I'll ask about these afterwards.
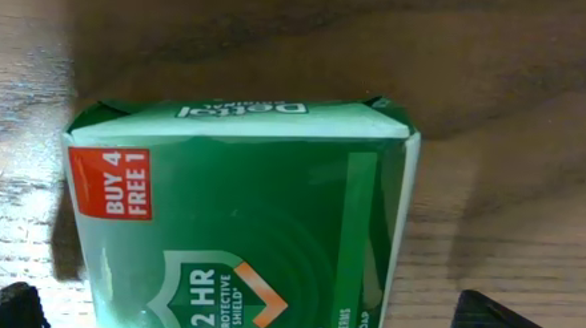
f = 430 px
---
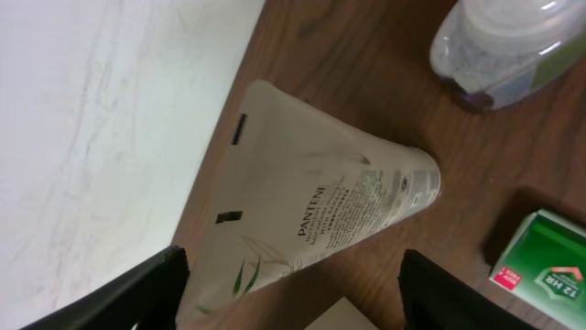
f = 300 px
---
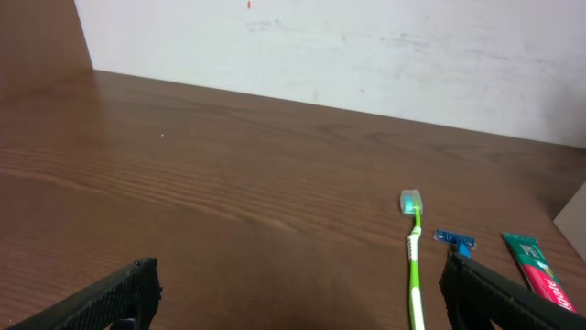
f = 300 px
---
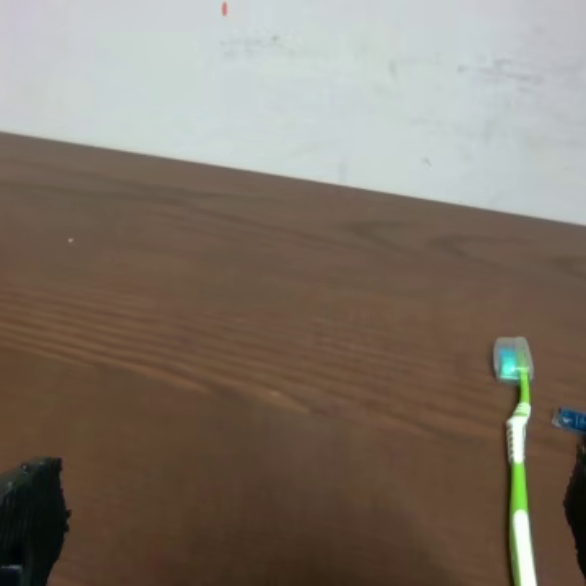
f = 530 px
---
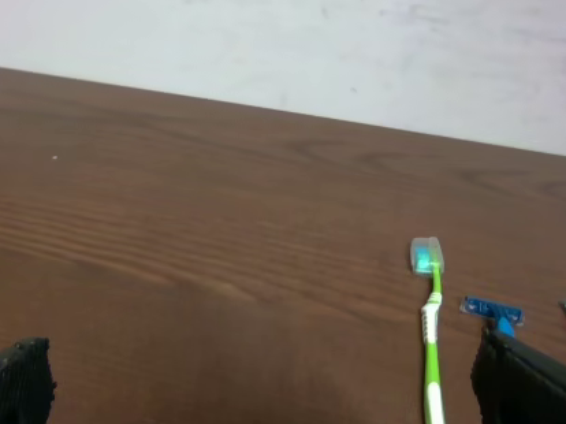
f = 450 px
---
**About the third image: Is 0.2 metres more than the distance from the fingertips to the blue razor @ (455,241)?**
No.

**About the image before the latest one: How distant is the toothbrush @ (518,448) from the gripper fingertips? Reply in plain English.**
Measured at the fingertips, my distance to the toothbrush @ (518,448) is 0.243 metres.

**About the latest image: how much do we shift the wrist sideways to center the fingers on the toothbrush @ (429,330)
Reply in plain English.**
The horizontal offset in the image from the tool tip to the toothbrush @ (429,330) is 0.119 metres to the right.

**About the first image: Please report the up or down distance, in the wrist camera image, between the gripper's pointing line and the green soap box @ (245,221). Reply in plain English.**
In the wrist camera image, the vertical offset of the green soap box @ (245,221) from the gripper's pointing line is 0.035 metres up.

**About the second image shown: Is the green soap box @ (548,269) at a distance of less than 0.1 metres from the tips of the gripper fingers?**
No.

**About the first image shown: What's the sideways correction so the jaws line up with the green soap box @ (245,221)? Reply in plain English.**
The arm's lateral step to align the jaws with the green soap box @ (245,221) is 0.001 metres to the right.

